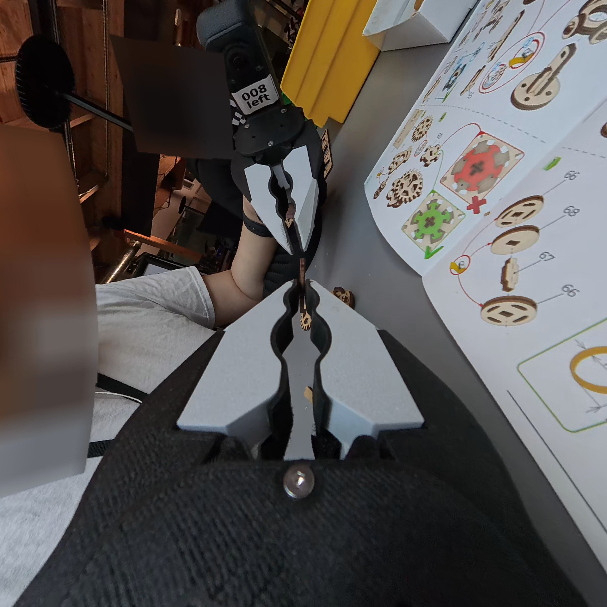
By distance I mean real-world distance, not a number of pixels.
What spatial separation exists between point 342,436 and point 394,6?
457 millimetres

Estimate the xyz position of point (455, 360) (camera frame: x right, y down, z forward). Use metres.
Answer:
(0.066, 0.025, 0.111)

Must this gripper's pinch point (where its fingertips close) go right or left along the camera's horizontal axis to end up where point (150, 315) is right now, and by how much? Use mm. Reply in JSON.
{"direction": "left", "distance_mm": 240}

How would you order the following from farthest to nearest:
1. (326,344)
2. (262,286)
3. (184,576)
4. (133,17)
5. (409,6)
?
1. (133,17)
2. (262,286)
3. (409,6)
4. (326,344)
5. (184,576)

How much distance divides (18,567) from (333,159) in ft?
1.771

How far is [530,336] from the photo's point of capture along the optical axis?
86 mm

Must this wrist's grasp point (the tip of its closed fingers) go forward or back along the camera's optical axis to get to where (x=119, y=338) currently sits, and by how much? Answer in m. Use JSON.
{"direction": "forward", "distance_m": 0.207}

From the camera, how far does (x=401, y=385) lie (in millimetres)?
74

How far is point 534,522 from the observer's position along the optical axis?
0.074 metres

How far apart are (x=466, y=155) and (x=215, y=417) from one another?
0.154 meters

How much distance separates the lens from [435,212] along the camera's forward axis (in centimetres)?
13.4

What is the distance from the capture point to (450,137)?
13.4 centimetres

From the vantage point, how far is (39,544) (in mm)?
218

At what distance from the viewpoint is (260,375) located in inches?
3.05

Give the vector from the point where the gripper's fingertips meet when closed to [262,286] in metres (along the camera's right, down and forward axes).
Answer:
(-0.076, -0.019, 0.328)

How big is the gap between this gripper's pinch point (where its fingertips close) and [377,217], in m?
0.074

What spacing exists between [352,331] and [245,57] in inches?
9.43

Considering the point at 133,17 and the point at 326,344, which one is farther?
the point at 133,17

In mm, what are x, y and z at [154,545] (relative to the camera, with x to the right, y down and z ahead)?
(-25, 40, 42)

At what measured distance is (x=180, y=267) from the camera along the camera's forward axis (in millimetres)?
965

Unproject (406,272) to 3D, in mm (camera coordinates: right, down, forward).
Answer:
(64, -19, 157)

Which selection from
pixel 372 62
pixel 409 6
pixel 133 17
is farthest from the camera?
pixel 133 17

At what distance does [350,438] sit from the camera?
6.9cm

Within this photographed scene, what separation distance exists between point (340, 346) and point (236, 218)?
141.9 centimetres

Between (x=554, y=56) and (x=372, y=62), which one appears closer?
(x=554, y=56)

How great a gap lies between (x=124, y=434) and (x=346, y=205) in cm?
26.9

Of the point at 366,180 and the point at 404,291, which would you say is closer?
the point at 404,291
